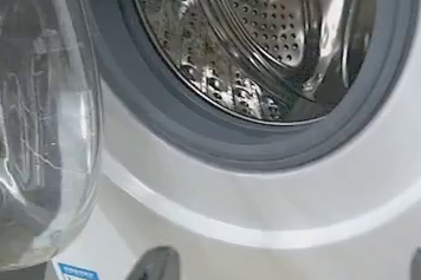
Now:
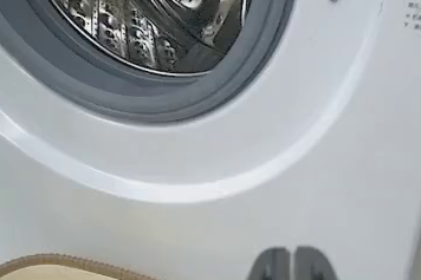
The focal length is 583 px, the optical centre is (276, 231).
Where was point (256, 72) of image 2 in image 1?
[378, 108]
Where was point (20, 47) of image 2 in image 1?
[146, 109]
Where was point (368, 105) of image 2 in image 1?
out of view
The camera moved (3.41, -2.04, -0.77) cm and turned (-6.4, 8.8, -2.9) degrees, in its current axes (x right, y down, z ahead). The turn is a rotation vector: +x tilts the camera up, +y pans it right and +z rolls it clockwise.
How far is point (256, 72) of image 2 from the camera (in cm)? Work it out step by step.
Match in image 1: (378, 108)
Lens distortion: small
Corrected for the turn = (378, 108) rotated by (6.4, -8.8, 2.9) degrees = (297, 44)
Parallax in x = 297 - 256 = 41 px
Pixels from centre = 297 - 276 = 21 px
Depth = (focal length * move right - pixels from centre * move ahead) / parallax = (583 * 3.41 - 21 * (-0.77)) / 41 = (1988.03 - (-16.17)) / 41 = 2004.2 / 41 = 48.9 cm
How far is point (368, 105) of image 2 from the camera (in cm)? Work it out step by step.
Match in image 1: out of view, so can't triangulate
Depth ~ 45.1 cm
